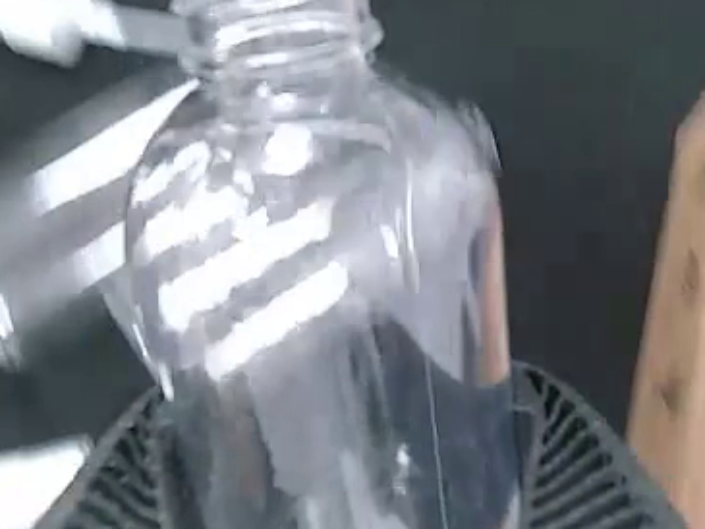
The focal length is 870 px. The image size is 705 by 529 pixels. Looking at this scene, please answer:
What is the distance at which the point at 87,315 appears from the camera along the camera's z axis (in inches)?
9.83

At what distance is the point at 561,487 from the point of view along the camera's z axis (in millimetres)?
102

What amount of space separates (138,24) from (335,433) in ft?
0.682

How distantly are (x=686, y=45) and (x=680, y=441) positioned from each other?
14.3cm

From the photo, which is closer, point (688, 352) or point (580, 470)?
point (580, 470)

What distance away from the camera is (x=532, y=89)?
27.8 centimetres

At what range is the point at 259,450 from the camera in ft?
0.355

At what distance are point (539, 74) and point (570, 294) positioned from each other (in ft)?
0.242

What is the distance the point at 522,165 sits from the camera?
0.269m

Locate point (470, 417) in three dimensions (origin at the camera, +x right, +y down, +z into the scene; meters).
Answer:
(0.015, 0.020, 0.111)

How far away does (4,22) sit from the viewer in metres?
0.269

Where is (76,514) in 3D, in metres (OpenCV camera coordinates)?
(-0.031, 0.028, 0.100)

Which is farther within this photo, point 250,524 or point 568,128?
point 568,128

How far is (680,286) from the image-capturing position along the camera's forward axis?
0.234 meters

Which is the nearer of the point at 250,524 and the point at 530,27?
the point at 250,524

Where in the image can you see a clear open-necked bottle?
(313, 257)

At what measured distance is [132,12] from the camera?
0.925 feet

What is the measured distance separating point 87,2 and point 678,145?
0.187 m
